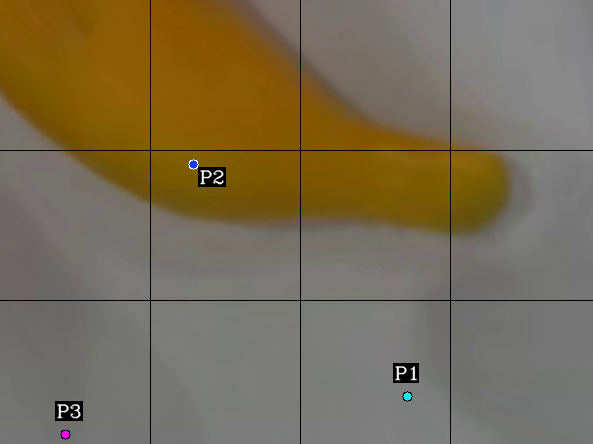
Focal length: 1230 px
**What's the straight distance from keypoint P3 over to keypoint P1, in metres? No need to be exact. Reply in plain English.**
~0.06 meters

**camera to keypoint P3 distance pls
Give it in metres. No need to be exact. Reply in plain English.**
It's 0.22 meters away.

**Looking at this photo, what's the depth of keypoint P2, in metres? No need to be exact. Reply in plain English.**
Estimated at 0.18 meters.

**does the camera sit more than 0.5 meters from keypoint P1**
Nope.

